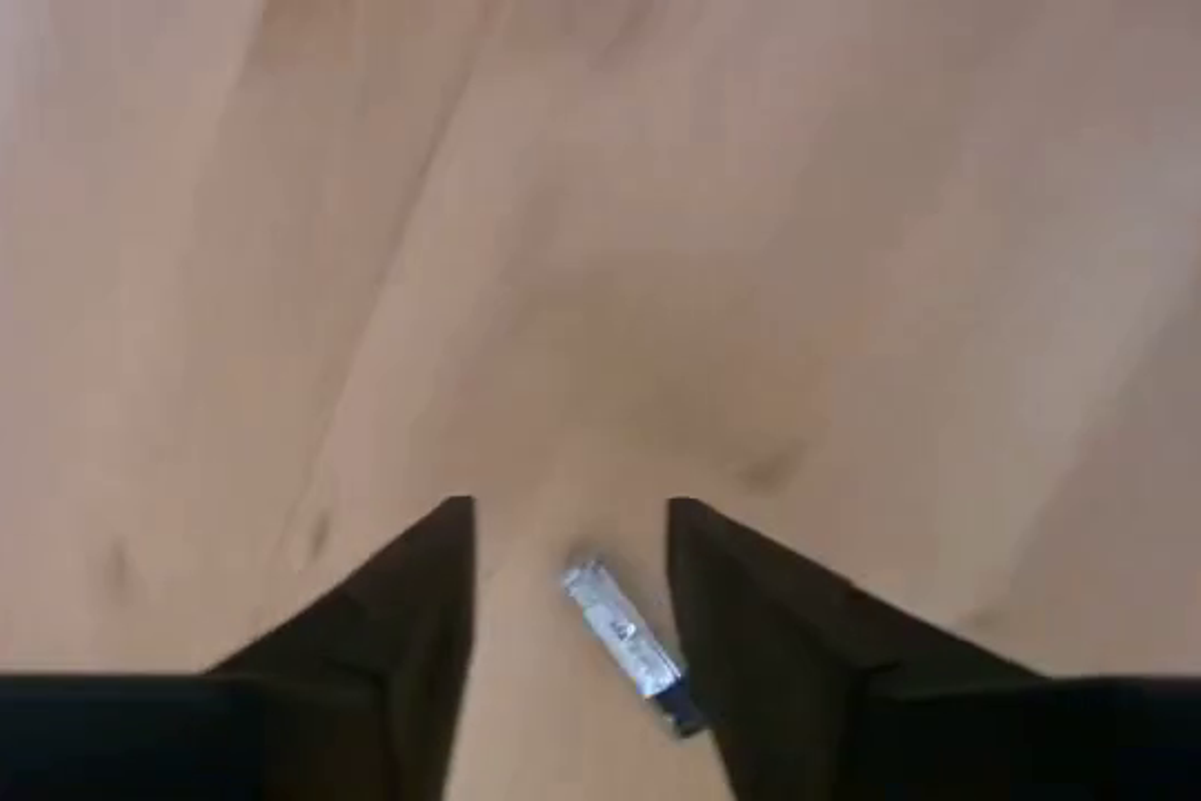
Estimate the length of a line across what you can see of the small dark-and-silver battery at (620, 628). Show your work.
Physical size: about 4.6 cm
Endpoints: (572, 563), (697, 731)
Size in pixels = sqrt((697 - 572)^2 + (731 - 563)^2) = 209 px
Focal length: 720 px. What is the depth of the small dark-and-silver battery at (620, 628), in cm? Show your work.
Distance from the camera = focal length * physical size / size in pixels = 720 * 4.6 / 209 = 15.8 cm
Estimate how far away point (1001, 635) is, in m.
0.14
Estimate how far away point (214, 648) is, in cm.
17.1
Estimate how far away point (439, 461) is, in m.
0.16
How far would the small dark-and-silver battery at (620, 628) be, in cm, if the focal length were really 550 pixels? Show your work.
Distance from the camera = focal length * physical size / size in pixels = 550 * 4.6 / 209 = 12.1 cm
